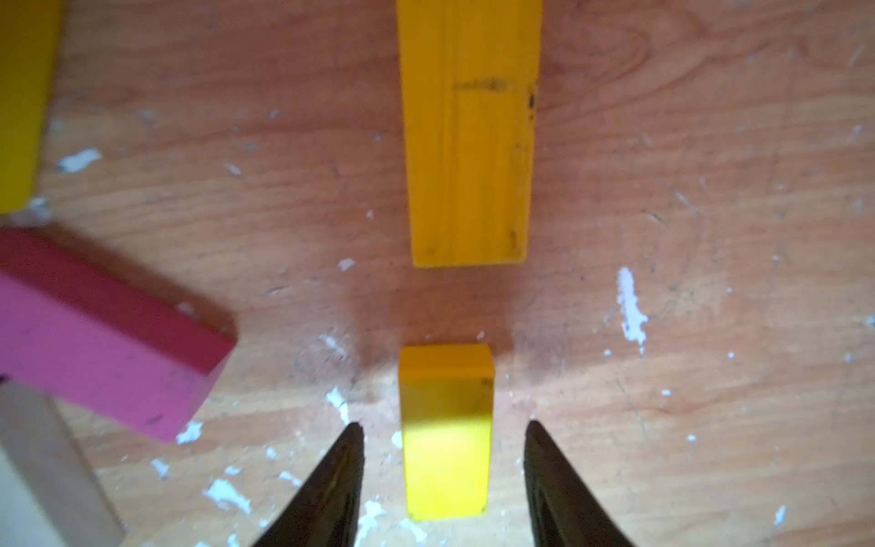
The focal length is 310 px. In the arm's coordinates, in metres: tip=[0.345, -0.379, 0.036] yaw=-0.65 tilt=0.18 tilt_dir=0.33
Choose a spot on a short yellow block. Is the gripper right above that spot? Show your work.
Short yellow block: pixel (445, 455)
Going straight down, the gripper lands at: (443, 437)
Offset right in the image ~ 0.000 m
Offset up in the image ~ -0.004 m
Image right, in the arm's axes = (cos(yaw), sin(yaw)) = (cos(-0.65), sin(-0.65)) = (0.796, -0.605)
Image up, in the arm's axes = (-sin(yaw), cos(yaw)) = (0.605, 0.796)
Move = offset right * image right + offset up * image up = 0.000 * (0.796, -0.605) + (-0.004) * (0.605, 0.796) = (-0.002, -0.003) m
Goal = tip + move = (0.345, -0.379) + (-0.002, -0.003) = (0.343, -0.382) m
Length of the move = sqrt((-0.002)**2 + (-0.003)**2) = 0.004 m
Lined up (within 0.02 m)? 0.004 < 0.02, so yes
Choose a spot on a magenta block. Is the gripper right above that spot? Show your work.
Magenta block: pixel (104, 350)
Going straight down, the gripper lands at: (443, 437)
Offset right in the image ~ -0.087 m
Offset up in the image ~ 0.035 m
Image right, in the arm's axes = (cos(yaw), sin(yaw)) = (cos(-0.65), sin(-0.65)) = (0.796, -0.605)
Image up, in the arm's axes = (-sin(yaw), cos(yaw)) = (0.605, 0.796)
Move = offset right * image right + offset up * image up = -0.087 * (0.796, -0.605) + 0.035 * (0.605, 0.796) = (-0.048, 0.080) m
Goal = tip + move = (0.345, -0.379) + (-0.048, 0.080) = (0.297, -0.299) m
Length of the move = sqrt((-0.048)**2 + 0.080**2) = 0.093 m
Lined up (within 0.02 m)? 0.093 >= 0.02, so no
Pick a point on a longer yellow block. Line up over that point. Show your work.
Longer yellow block: pixel (468, 133)
Going straight down, the gripper lands at: (443, 437)
Offset right in the image ~ 0.005 m
Offset up in the image ~ 0.082 m
Image right, in the arm's axes = (cos(yaw), sin(yaw)) = (cos(-0.65), sin(-0.65)) = (0.796, -0.605)
Image up, in the arm's axes = (-sin(yaw), cos(yaw)) = (0.605, 0.796)
Move = offset right * image right + offset up * image up = 0.005 * (0.796, -0.605) + 0.082 * (0.605, 0.796) = (0.054, 0.062) m
Goal = tip + move = (0.345, -0.379) + (0.054, 0.062) = (0.399, -0.317) m
Length of the move = sqrt(0.054**2 + 0.062**2) = 0.082 m
Lined up already (within 0.02 m)? 0.082 >= 0.02, so no
